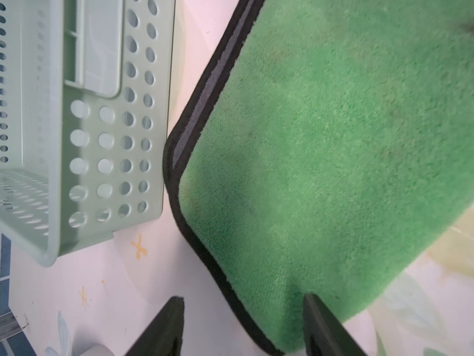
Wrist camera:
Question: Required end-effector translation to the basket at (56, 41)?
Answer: Left by 9 centimetres; up by 9 centimetres; forward by 5 centimetres

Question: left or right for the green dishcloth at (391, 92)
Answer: Right

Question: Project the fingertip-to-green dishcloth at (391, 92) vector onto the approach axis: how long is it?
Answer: About 5 centimetres

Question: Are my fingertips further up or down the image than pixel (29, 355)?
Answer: Up

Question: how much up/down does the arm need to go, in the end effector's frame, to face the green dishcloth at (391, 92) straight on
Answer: Up by 7 centimetres

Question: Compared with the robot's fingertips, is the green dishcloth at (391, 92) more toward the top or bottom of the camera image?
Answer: Top

